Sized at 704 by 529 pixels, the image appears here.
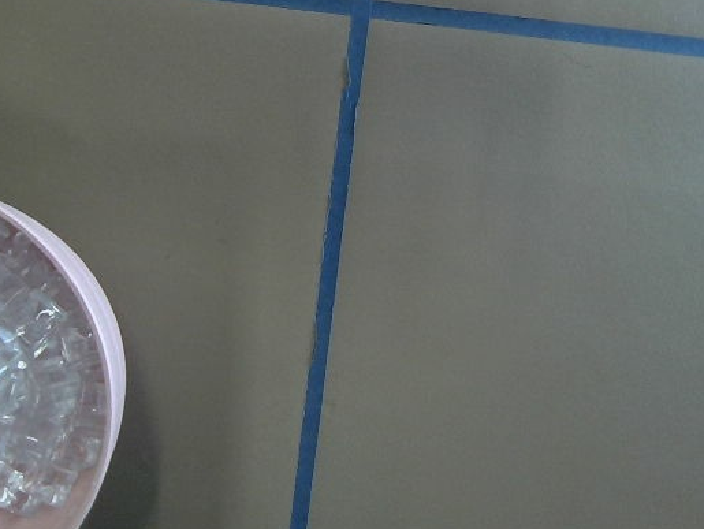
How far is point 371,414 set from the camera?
0.372 meters

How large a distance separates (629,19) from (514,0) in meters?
0.065

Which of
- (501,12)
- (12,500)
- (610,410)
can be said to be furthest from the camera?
(610,410)

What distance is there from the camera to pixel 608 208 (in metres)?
0.363

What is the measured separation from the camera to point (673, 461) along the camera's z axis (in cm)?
37.8

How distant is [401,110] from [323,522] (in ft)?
0.806

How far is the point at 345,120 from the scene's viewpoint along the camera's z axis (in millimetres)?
356

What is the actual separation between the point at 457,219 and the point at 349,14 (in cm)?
13.0

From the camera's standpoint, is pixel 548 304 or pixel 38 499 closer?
pixel 38 499

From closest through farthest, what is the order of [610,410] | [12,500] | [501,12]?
[12,500] → [501,12] → [610,410]

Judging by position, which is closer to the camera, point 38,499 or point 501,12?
point 38,499

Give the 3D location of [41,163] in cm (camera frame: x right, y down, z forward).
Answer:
(-17.7, -5.8, 35.5)

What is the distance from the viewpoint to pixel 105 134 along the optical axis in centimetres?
35.4

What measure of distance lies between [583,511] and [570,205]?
0.181m

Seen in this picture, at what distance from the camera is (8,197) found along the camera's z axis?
0.357 m

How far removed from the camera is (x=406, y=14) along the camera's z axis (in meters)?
0.350

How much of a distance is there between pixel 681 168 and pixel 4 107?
0.385 m

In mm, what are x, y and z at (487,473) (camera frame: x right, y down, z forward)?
(79, 123, 377)

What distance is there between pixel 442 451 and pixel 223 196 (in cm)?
19.6

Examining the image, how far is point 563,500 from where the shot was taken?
0.379m

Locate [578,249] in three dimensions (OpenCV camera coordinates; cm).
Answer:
(13.0, -0.9, 36.5)

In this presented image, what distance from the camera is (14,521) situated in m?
0.313
